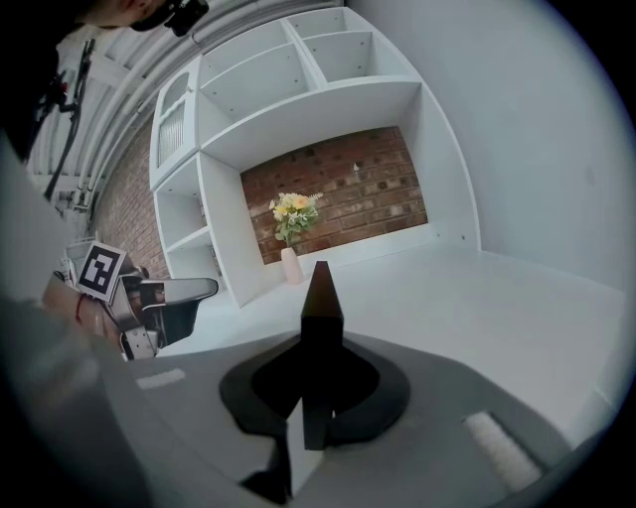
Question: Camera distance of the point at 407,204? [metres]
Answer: About 0.574 metres.

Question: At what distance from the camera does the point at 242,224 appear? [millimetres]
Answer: Maybe 507 millimetres.

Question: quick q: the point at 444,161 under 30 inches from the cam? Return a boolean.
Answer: true

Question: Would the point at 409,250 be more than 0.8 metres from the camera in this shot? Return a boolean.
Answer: false

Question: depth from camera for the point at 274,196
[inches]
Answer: 24.8 inches.

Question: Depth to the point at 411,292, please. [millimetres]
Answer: Somewhere near 243 millimetres.

